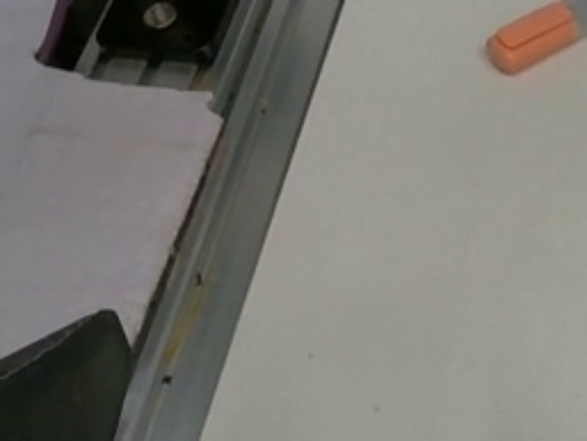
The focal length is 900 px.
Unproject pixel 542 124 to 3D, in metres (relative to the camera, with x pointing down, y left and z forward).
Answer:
(-0.047, -0.122, 0.430)

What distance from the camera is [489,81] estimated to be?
0.45 metres

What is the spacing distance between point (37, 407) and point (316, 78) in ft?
1.23

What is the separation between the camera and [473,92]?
1.475 feet

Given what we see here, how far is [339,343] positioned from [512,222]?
0.319 ft

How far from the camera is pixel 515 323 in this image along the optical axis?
0.37 m

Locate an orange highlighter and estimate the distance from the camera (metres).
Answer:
(579,12), 0.452 metres

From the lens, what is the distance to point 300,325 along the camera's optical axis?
392 millimetres

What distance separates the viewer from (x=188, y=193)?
445mm

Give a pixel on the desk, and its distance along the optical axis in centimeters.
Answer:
(428, 204), 41.6 centimeters

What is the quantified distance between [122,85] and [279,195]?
0.12 m

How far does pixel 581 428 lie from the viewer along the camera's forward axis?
340mm

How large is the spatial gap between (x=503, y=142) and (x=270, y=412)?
171mm

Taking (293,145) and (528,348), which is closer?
(528,348)

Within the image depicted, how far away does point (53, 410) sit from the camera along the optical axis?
0.415 feet

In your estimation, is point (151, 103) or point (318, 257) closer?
point (318, 257)

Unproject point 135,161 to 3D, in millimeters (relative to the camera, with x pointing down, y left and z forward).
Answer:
(-30, 78, 464)

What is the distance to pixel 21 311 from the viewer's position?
0.42 meters

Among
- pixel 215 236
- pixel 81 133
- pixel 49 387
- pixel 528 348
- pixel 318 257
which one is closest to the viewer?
pixel 49 387

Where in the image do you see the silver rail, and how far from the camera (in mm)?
(243,204), 449 mm
